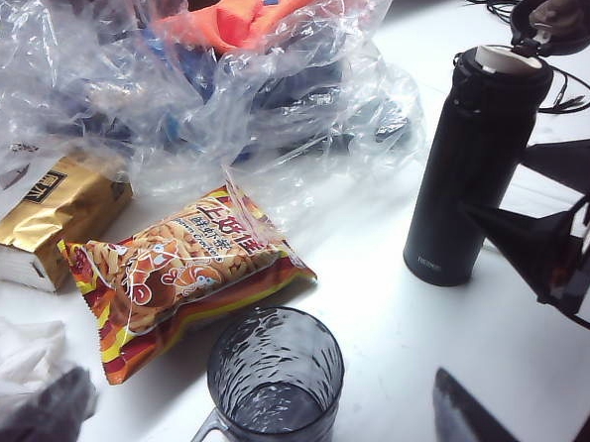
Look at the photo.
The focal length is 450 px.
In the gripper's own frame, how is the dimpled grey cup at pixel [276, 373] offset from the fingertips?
left: 0.8cm / down: 17.8cm / forward: 15.6cm
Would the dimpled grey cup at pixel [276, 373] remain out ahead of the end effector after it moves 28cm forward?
no
